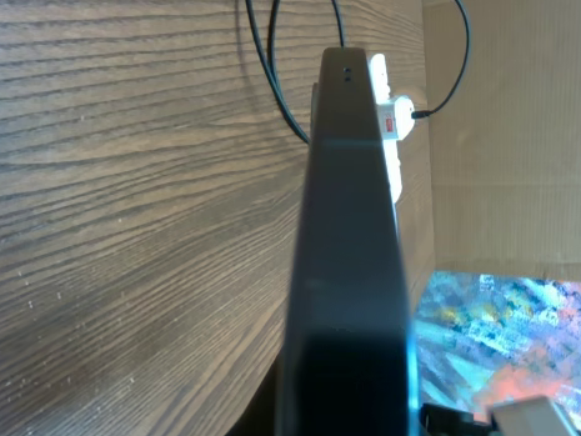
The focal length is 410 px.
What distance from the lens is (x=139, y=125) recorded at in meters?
0.238

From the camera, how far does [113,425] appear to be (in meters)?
0.227

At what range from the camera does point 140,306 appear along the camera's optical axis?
0.791 feet

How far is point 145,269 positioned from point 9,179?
0.280 ft

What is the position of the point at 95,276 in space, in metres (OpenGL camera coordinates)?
(-0.101, -0.031, -0.216)

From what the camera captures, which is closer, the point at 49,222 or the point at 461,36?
the point at 49,222

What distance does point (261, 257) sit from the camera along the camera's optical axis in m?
0.344

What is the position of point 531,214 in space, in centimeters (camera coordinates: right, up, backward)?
(50.7, 0.8, -82.0)

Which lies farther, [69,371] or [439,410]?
[439,410]

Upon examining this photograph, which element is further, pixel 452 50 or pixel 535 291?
pixel 535 291

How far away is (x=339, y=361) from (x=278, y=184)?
0.314 m

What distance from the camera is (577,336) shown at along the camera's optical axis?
2.864 ft

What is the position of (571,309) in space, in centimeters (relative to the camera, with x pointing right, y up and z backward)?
(63.0, -20.4, -86.5)

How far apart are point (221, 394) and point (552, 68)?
0.802 m

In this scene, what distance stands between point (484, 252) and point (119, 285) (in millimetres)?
853

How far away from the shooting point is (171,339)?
262 mm

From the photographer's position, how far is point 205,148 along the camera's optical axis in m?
0.284

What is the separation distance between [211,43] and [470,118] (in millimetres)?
693

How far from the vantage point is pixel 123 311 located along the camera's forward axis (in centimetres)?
23.1

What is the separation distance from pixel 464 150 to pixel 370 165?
86.0 cm

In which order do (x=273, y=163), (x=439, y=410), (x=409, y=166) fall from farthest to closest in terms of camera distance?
1. (x=409, y=166)
2. (x=439, y=410)
3. (x=273, y=163)

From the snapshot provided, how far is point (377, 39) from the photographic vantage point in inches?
22.85

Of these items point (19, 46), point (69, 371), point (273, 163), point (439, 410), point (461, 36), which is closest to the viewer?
point (19, 46)
